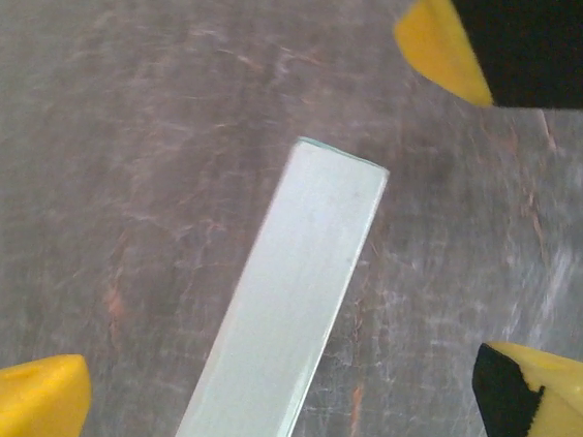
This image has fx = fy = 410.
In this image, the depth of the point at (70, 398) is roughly 3.4 in.
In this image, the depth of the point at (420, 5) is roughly 4.1 in.
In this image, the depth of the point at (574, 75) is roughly 3.6 in.
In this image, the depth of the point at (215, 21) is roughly 12.0 in.
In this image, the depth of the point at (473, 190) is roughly 10.7 in.
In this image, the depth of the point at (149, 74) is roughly 11.8 in.
